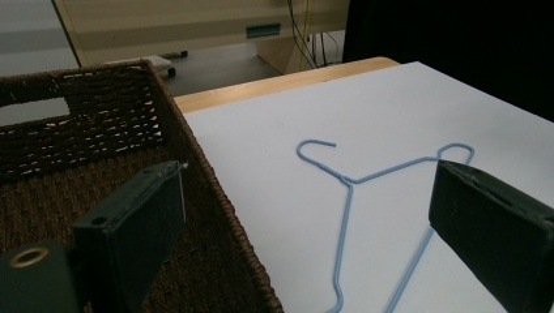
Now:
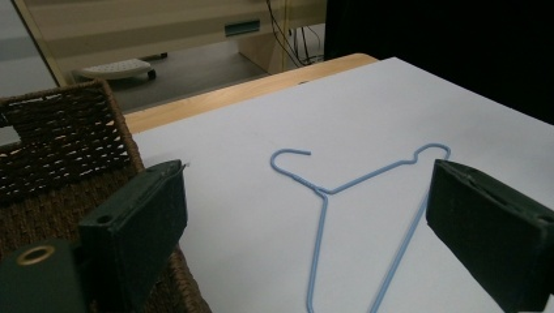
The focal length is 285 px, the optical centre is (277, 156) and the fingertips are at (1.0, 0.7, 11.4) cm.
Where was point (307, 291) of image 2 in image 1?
[334, 271]
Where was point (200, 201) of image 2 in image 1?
[232, 182]
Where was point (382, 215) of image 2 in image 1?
[406, 206]
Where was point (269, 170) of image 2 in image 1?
[296, 158]
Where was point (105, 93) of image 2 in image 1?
[149, 71]
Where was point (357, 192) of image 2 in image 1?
[381, 183]
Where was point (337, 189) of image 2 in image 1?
[363, 179]
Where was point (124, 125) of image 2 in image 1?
[172, 103]
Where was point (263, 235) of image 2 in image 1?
[291, 217]
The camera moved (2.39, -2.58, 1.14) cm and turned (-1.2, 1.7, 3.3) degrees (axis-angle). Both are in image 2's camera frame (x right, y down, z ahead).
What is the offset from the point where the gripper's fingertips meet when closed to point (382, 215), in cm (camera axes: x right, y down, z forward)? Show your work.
Match in image 1: (406, 206)
Lens distortion: small
With the camera's turn undone = (406, 206) rotated by (1.2, -1.7, -3.3) degrees = (398, 192)
Disparity in y = 192 - 215 = -23 px
Pixels from centre = 192 - 156 = 36 px
Depth = (focal length * move down - pixels from centre * move ahead) / disparity = (285 * (-2.58) - 36 * 1.14) / (-23) = (-735.3 - 41.04) / (-23) = -776.34 / (-23) = 33.8 cm
Right of the camera = (x - centre x) * depth / focal length = (382 - 277) * 33.8 / 285 = 12.5 cm
Down from the camera = (y - centre y) * depth / focal length = (215 - 156) * 33.8 / 285 = 7.0 cm
Offset = (right, down, depth) - fingertips = (12.5, 7.0, 33.8) - (1.0, 0.7, 11.4) = (11.5, 6.3, 22.4) cm
Between the fingers? no
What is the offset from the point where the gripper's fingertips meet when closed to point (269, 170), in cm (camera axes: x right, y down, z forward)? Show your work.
Match in image 1: (296, 158)
Lens distortion: small
With the camera's turn undone = (296, 158) rotated by (1.2, -1.7, -3.3) degrees = (287, 151)
Disparity in y = 151 - 170 = -19 px
Pixels from centre = 151 - 156 = -5 px
Depth = (focal length * move down - pixels from centre * move ahead) / disparity = (285 * (-2.58) - (-5) * 1.14) / (-19) = (-735.3 - (-5.7)) / (-19) = -729.6 / (-19) = 38.4 cm
Right of the camera = (x - centre x) * depth / focal length = (269 - 277) * 38.4 / 285 = -1.1 cm
Down from the camera = (y - centre y) * depth / focal length = (170 - 156) * 38.4 / 285 = 1.9 cm
Offset = (right, down, depth) - fingertips = (-1.1, 1.9, 38.4) - (1.0, 0.7, 11.4) = (-2.1, 1.2, 27.0) cm
Between the fingers? no
